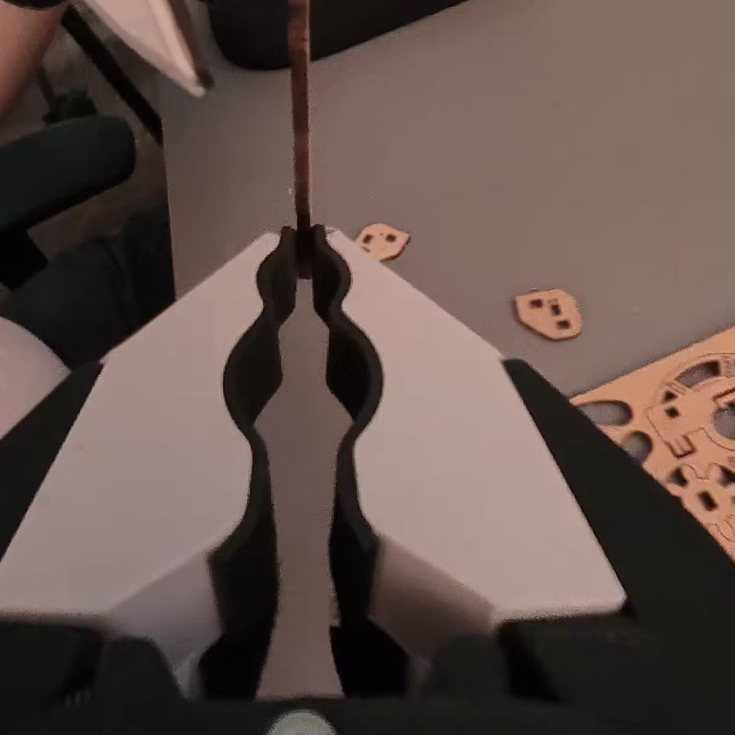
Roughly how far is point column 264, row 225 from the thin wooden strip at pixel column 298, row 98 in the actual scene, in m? roughly 0.179 m
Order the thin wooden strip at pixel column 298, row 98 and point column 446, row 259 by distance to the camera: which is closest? That would be the thin wooden strip at pixel column 298, row 98.
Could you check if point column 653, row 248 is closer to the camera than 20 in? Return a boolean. true
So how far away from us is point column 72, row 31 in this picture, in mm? I'd say 815 mm.
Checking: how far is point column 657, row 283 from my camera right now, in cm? Around 23.1 cm.
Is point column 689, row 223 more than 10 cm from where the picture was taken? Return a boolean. true
